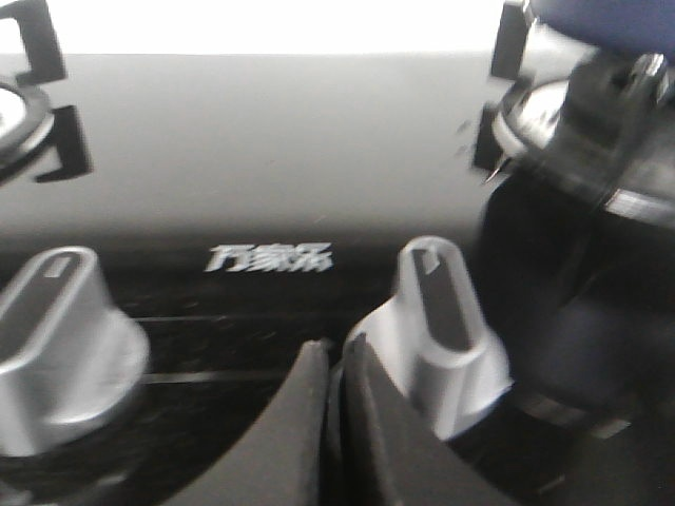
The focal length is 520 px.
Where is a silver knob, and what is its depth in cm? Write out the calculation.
Position in the image: (74, 353)
Edges: (74, 247), (74, 439)
Size in the image = 439 − 247 = 192 px
Real size ≈ 5.2 cm
Depth = focal length × real size ÷ size in the image = 520 × 5.2 ÷ 192 = 14.1 cm
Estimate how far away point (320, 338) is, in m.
0.176
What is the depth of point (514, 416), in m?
0.153
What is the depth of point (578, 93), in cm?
26.9
